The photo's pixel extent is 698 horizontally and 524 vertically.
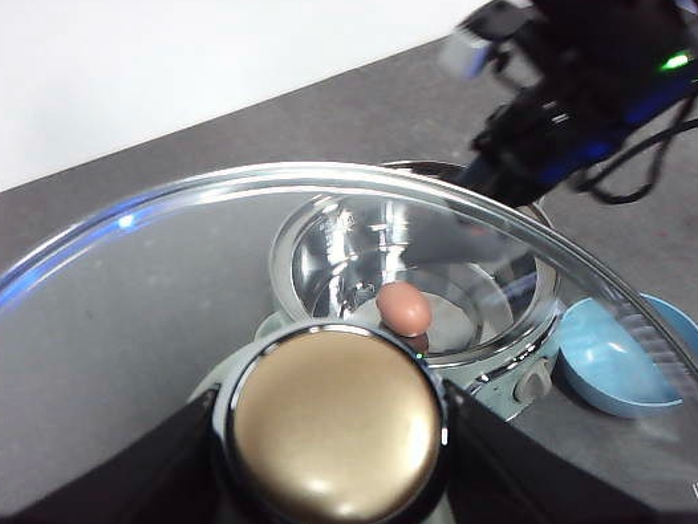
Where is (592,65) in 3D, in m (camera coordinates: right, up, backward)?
(0.134, 0.109, -0.342)

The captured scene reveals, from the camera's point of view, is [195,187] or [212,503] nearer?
[212,503]

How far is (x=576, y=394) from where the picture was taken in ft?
1.769

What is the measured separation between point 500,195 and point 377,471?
0.360m

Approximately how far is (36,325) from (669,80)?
0.329m

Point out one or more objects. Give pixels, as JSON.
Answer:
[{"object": "lid", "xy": [98, 345]}]

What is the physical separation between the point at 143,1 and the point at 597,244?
23.98 inches

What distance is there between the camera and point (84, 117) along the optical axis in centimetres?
80.5

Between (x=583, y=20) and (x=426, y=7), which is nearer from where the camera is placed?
(x=583, y=20)

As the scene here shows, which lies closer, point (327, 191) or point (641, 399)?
point (327, 191)

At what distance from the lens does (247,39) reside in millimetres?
855

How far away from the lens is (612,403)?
1.669 ft

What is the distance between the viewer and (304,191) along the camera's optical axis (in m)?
0.215

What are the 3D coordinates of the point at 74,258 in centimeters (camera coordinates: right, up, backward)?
(-8.4, 0.1, -18.4)

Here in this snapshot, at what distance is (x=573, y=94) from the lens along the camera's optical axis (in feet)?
1.179

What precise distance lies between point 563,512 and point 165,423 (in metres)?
0.067

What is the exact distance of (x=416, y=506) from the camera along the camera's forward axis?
98 mm

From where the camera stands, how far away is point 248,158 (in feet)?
2.708
